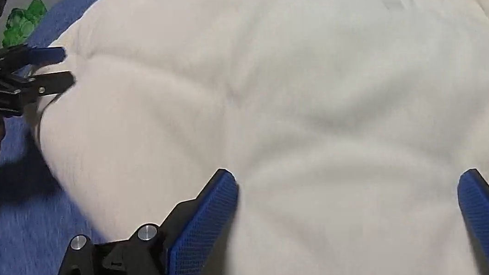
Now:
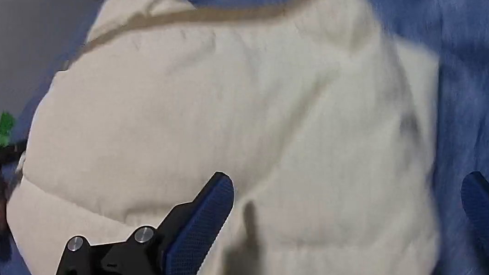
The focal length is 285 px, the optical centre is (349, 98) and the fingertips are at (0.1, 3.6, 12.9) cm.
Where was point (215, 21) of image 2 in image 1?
out of view
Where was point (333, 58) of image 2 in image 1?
out of view
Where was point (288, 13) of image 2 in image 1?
out of view
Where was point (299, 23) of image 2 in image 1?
[485, 3]
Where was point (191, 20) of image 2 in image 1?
out of view
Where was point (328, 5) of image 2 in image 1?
out of view
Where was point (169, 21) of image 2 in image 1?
out of view
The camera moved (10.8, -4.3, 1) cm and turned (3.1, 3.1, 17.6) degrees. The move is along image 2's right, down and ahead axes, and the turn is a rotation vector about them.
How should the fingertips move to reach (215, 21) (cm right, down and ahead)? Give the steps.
In image 1: out of view, so can't triangulate
Estimated depth ≈ 23.0 cm
Right of the camera ≈ -12.1 cm
Down from the camera ≈ -7.0 cm
From the fingertips = (right, down, depth) - fingertips = (-12.1, -7.0, 23.0) - (0.1, 3.6, 12.9) = (-12.2, -10.6, 10.1) cm
Would closing now pinch that exact spot? no
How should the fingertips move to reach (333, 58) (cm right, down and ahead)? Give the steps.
In image 1: out of view, so can't triangulate
Estimated depth ≈ 17.6 cm
Right of the camera = (x - centre x) × depth / focal length = (333 - 349) × 17.6 / 285 = -1.0 cm
Down from the camera = (y - centre y) × depth / focal length = (58 - 98) × 17.6 / 285 = -2.5 cm
From the fingertips = (right, down, depth) - fingertips = (-1.0, -2.5, 17.6) - (0.1, 3.6, 12.9) = (-1.1, -6.1, 4.7) cm
Would closing now pinch that exact spot? no
